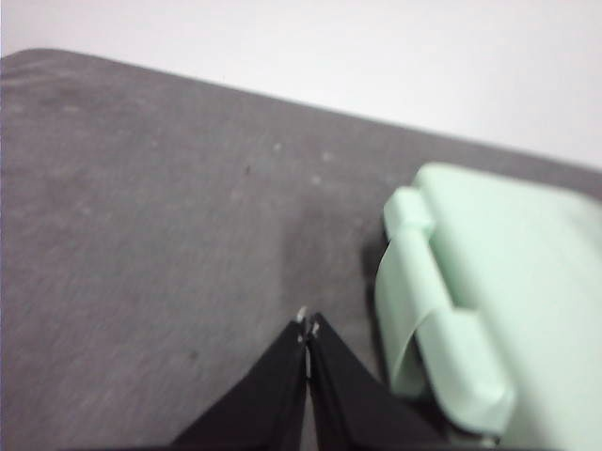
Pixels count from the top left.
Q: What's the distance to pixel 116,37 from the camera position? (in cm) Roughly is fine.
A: ~63 centimetres
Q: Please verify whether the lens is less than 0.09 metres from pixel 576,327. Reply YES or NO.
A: NO
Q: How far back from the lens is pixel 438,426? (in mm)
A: ~243 millimetres
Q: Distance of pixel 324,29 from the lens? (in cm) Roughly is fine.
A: ~63 centimetres
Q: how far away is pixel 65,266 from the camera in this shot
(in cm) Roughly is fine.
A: ~28 centimetres
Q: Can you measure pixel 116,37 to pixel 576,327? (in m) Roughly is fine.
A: ~0.68 metres
